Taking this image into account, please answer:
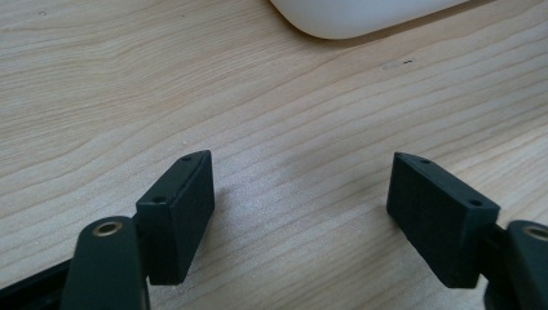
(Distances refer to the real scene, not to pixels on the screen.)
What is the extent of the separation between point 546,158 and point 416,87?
0.194 ft

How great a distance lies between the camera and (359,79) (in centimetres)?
13.8

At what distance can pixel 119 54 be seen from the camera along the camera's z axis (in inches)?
5.71

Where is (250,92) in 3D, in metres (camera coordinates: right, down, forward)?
(-0.011, -0.030, 0.134)

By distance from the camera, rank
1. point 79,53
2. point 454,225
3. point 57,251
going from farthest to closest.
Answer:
1. point 79,53
2. point 57,251
3. point 454,225

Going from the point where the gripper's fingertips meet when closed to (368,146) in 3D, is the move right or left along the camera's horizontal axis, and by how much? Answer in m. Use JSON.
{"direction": "right", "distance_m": 0.031}

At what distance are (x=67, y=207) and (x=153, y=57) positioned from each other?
82 mm

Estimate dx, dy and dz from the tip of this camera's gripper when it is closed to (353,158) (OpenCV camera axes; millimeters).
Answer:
(23, -6, 3)

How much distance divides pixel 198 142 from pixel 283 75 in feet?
0.18

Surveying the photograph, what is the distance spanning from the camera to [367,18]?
0.14m

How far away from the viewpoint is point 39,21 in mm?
157

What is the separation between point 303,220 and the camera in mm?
104

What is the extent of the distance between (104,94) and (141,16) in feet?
0.20

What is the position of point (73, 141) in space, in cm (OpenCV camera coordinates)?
(-8.6, -0.6, 11.9)

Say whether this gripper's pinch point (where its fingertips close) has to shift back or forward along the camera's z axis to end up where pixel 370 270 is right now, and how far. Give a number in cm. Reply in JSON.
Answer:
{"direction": "back", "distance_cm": 1.9}

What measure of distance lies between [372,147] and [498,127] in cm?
5.9

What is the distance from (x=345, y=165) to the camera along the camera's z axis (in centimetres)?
11.5

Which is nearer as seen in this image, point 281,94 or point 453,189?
point 453,189

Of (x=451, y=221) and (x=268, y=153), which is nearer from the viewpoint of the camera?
(x=451, y=221)

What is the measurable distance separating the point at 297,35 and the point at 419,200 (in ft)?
0.38

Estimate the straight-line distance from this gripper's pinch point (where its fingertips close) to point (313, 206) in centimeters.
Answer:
1.5

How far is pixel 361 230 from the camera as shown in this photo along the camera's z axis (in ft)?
0.33

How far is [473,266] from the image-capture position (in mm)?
61

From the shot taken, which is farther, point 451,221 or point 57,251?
point 57,251

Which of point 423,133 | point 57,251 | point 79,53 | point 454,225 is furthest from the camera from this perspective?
point 79,53

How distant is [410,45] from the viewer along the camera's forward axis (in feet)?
0.49

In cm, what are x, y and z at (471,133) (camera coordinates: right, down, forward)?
(8.6, -1.0, 12.2)
